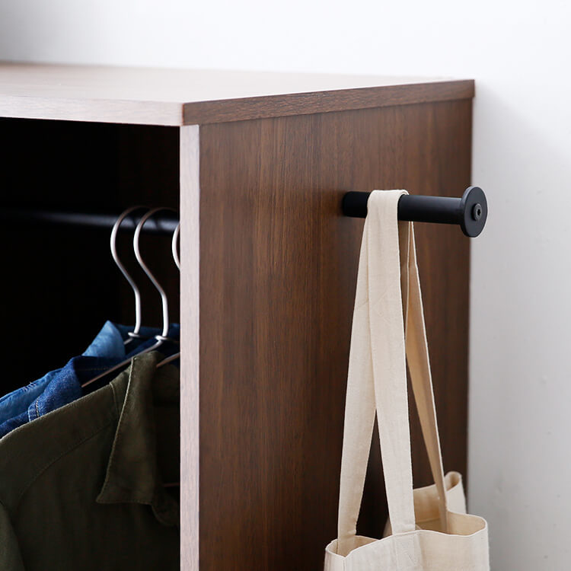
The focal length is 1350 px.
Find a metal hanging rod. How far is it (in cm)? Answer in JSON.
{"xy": [431, 209], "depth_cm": 105.0}
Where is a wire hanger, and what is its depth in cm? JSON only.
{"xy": [159, 288], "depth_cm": 122.5}
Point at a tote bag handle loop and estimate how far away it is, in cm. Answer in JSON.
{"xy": [386, 370], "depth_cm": 105.3}
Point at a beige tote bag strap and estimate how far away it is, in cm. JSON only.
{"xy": [365, 377], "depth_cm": 106.5}
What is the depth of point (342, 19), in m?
1.355
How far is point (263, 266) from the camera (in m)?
1.028
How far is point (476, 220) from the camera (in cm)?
105.4
